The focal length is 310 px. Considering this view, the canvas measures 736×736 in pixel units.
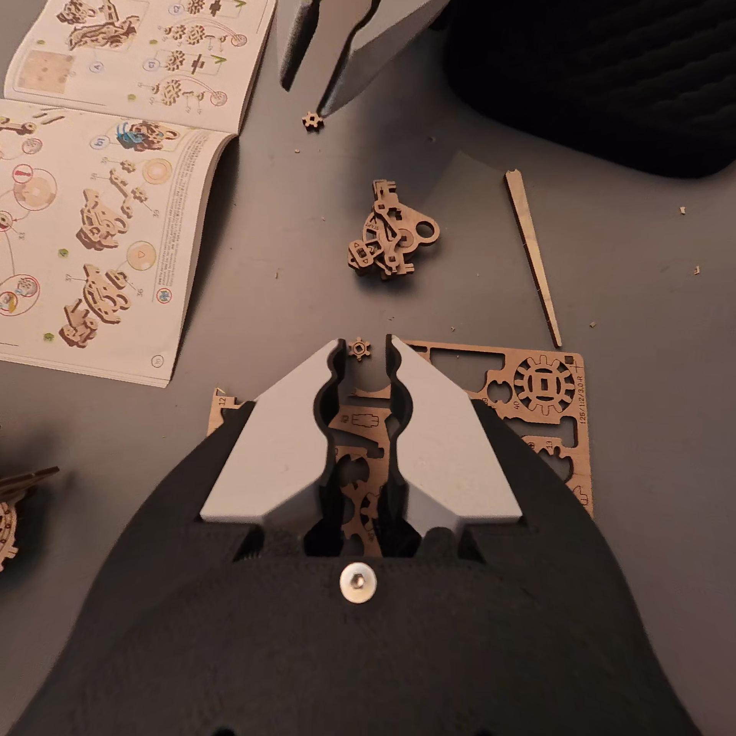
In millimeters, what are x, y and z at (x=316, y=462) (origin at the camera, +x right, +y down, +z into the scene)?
(-12, 23, 75)

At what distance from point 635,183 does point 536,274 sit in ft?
0.288

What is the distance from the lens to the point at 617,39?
0.172 metres

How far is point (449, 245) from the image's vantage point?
171mm

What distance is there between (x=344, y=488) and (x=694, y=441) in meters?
0.174

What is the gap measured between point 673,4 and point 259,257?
0.907ft

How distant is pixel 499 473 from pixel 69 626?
19.4 cm

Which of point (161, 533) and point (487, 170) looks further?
point (487, 170)

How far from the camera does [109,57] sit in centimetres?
18.7

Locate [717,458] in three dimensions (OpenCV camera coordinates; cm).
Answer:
(17.1, 4.4, 15.1)

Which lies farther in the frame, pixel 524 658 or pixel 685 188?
pixel 685 188

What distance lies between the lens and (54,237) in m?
0.157

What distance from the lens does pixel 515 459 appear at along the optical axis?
0.248ft

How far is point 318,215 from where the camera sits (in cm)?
17.4

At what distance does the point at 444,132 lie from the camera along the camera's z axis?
18.4 cm

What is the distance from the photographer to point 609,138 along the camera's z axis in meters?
0.172

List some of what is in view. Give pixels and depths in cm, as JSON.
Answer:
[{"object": "wooden assembly", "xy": [392, 233], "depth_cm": 15.9}, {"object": "grey counter", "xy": [247, 247], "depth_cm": 16.9}, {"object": "open booklet", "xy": [91, 199], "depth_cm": 15.8}]

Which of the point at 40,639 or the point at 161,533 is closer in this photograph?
the point at 161,533
